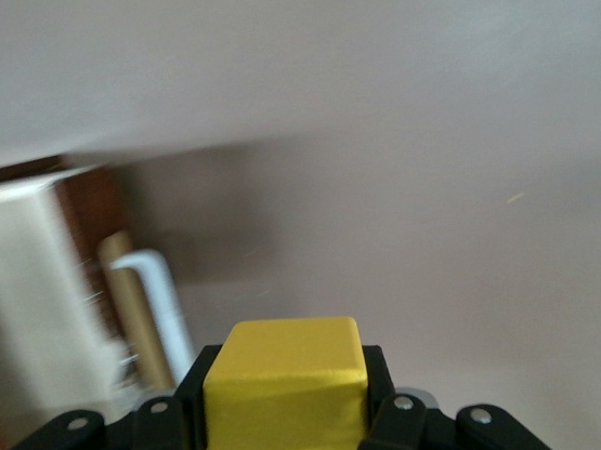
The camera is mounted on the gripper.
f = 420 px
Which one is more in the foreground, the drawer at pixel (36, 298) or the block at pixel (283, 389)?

block

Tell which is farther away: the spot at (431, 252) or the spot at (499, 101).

spot at (431, 252)

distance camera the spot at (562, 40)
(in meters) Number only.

0.392

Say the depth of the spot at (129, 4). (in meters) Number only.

0.443

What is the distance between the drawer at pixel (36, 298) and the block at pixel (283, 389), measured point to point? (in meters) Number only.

0.455

